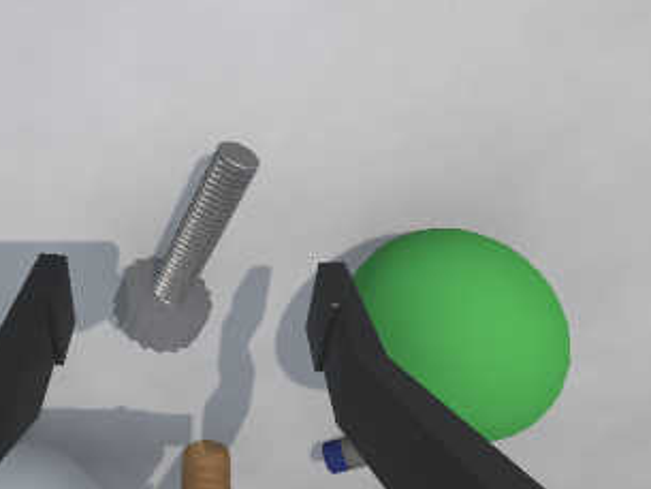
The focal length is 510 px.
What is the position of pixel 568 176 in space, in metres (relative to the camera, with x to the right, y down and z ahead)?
(0.067, -0.021, 0.168)

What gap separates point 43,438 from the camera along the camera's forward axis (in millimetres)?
214

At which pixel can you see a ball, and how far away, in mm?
(470, 325), 131 mm

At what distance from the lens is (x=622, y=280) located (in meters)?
0.202

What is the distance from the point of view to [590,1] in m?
0.133

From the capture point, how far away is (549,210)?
0.575 ft

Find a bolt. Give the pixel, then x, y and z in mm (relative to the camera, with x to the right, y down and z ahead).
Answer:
(165, 295), at (-48, 15, 145)

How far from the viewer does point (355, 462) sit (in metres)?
0.234

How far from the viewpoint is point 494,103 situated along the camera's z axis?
0.480ft

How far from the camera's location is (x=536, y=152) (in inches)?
6.29

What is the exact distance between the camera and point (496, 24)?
5.19 inches
